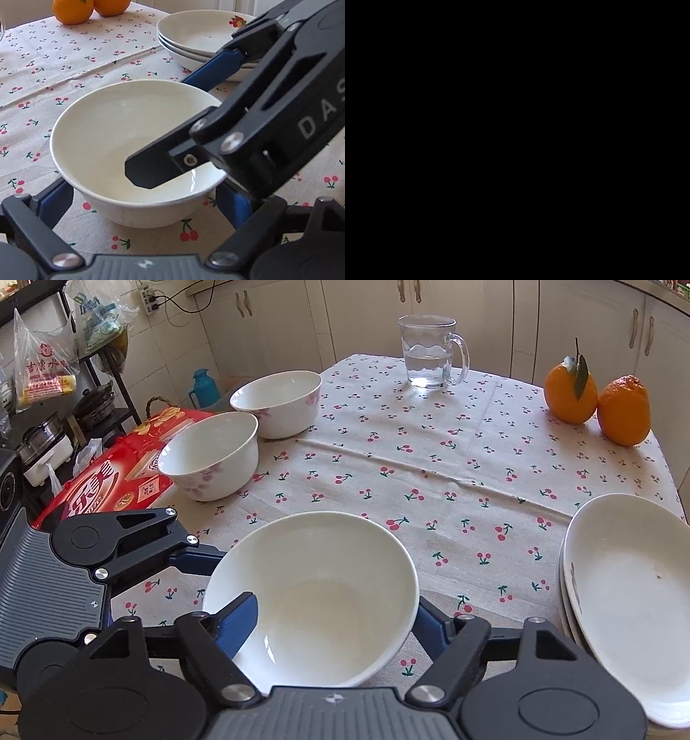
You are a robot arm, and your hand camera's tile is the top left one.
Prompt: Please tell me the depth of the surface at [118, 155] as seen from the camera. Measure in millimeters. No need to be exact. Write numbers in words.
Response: One hundred eighty-four millimetres

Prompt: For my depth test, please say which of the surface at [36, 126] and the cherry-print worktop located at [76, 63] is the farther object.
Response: The cherry-print worktop located at [76, 63]

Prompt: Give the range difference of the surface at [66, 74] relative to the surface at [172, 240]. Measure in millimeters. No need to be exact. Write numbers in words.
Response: One hundred forty-four millimetres

